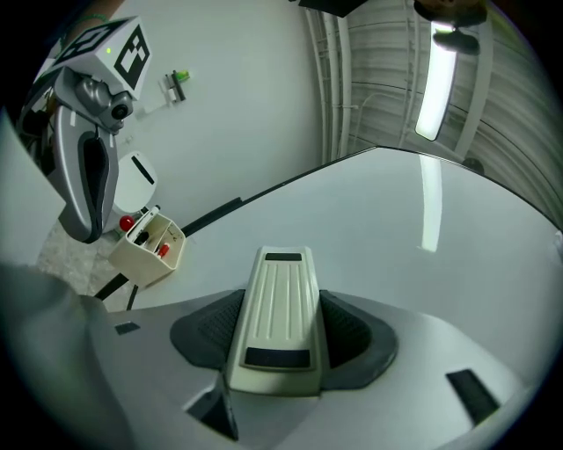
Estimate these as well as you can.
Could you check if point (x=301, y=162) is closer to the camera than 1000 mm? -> No.
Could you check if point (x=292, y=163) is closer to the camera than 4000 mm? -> Yes.
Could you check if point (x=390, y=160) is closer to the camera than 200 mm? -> No.
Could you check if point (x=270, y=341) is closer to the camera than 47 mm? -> No.
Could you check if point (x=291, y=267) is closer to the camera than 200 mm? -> Yes.
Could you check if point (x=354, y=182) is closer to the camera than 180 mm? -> No.
